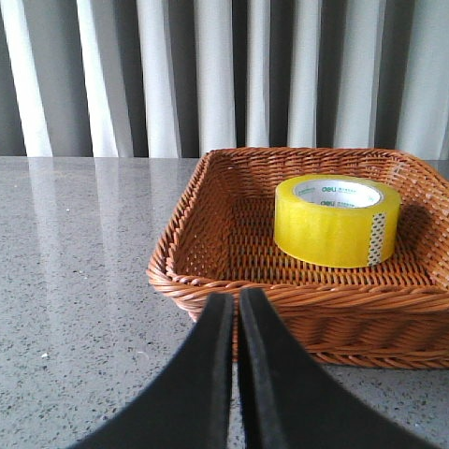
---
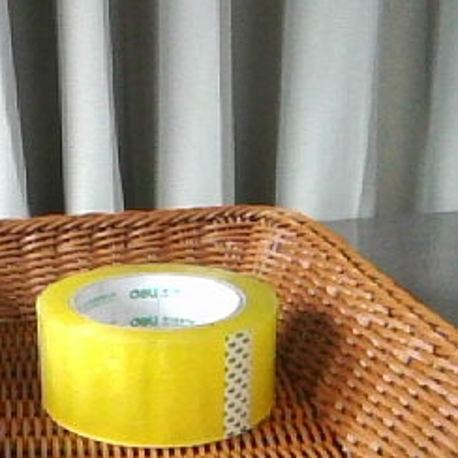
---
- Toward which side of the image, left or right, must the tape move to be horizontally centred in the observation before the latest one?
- left
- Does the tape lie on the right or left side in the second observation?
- left
